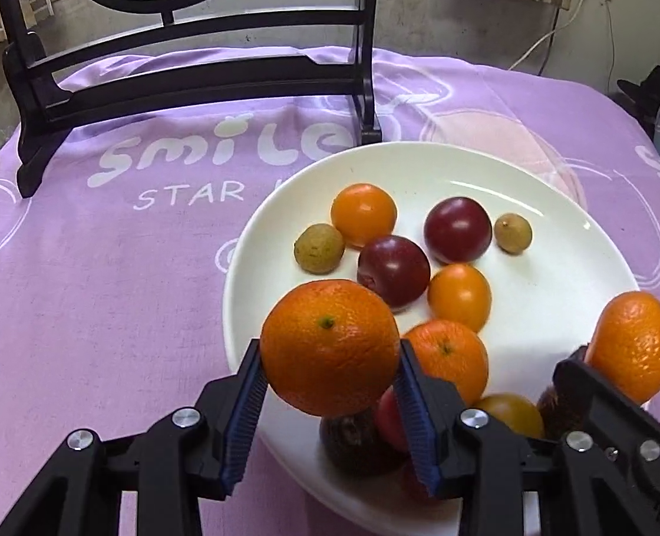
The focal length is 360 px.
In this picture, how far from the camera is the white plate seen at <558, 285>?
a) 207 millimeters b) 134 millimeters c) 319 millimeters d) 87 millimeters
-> a
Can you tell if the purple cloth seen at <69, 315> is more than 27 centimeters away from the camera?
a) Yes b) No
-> b
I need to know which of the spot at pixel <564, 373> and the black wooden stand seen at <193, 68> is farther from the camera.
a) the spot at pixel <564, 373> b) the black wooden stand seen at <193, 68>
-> b
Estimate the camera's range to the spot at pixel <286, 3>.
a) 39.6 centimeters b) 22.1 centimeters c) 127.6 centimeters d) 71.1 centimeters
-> d
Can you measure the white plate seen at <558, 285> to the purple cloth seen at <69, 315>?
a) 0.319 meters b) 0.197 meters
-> a
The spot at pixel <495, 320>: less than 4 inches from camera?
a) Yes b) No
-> b
